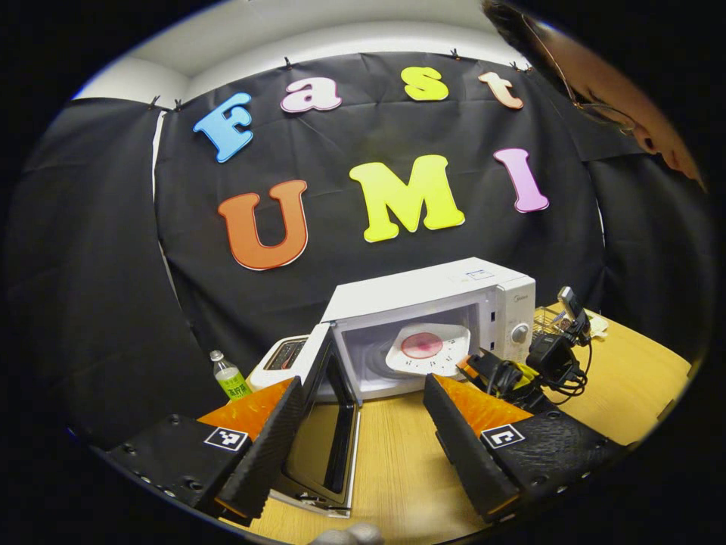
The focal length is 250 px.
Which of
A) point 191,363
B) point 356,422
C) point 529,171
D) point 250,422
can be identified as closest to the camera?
point 250,422

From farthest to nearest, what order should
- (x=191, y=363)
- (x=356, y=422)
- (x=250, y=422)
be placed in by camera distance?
(x=191, y=363) > (x=356, y=422) > (x=250, y=422)

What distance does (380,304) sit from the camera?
40.6 centimetres

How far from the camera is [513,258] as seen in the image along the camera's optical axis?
0.742m

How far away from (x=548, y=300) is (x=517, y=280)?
0.624m

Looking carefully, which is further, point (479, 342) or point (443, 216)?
point (443, 216)

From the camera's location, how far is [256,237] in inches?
27.04

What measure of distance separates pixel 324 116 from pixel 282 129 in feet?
0.488

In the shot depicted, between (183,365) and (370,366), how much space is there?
632 mm

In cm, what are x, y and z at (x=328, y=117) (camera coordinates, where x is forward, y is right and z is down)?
(66.1, -12.1, -59.9)

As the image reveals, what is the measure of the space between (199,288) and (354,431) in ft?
2.165

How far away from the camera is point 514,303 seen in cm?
36.1

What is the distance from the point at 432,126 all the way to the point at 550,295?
2.832ft

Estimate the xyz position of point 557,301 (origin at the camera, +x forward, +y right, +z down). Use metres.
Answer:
(0.762, 0.811, 0.135)

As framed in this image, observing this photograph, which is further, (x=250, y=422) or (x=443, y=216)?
(x=443, y=216)

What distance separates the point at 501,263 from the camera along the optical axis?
0.742 m

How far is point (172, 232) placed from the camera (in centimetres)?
61.0

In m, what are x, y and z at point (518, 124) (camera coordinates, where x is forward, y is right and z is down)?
(0.647, 0.623, -0.688)

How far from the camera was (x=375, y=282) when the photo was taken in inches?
23.09

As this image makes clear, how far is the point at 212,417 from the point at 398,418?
406 millimetres

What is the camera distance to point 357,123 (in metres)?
0.673

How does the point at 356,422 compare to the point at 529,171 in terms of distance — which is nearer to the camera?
the point at 356,422

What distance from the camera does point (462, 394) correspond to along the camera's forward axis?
0.346 ft
